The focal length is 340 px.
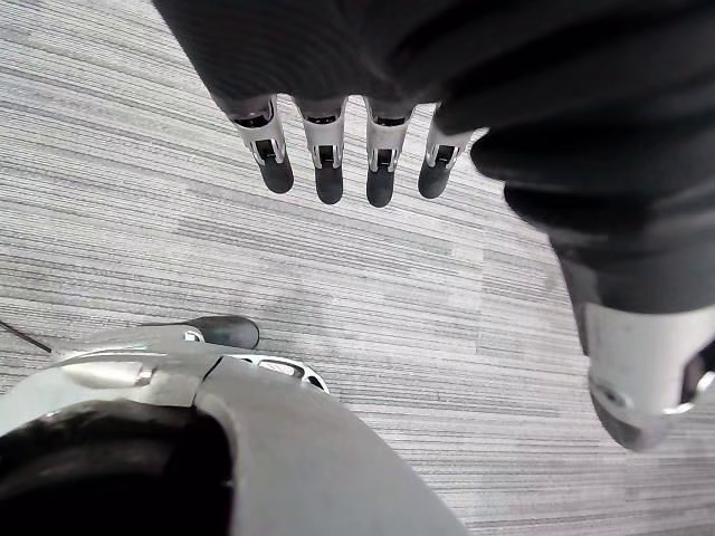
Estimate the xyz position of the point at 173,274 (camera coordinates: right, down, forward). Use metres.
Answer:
(-0.309, -0.006, 0.541)

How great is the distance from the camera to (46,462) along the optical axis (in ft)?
0.43

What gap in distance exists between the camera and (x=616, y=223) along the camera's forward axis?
2.52 inches

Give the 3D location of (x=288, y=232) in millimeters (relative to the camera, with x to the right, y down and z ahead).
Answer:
(-140, -80, 603)

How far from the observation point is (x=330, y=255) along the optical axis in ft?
2.05

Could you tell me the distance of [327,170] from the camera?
16.1 cm

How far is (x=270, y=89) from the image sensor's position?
3.28 inches

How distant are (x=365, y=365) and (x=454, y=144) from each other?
0.56m

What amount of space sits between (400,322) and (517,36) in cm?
62.9

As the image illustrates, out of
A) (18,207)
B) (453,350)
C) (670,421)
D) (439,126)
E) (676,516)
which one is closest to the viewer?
(439,126)

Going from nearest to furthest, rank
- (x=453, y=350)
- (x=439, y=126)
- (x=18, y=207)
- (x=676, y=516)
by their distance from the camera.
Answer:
(x=439, y=126) → (x=18, y=207) → (x=453, y=350) → (x=676, y=516)

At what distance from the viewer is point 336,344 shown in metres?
0.62

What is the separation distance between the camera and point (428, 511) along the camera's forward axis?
0.393ft

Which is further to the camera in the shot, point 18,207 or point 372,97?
point 18,207

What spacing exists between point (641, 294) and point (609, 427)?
0.09m

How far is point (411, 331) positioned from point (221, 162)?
0.46 metres

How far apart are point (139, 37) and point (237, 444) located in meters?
0.70

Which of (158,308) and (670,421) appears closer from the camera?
(670,421)

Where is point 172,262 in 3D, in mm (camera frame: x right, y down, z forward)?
(-311, -23, 541)

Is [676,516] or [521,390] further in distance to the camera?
[676,516]

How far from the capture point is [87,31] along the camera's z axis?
52.9 centimetres

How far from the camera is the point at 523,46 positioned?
0.05 m

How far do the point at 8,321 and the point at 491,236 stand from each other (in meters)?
0.84
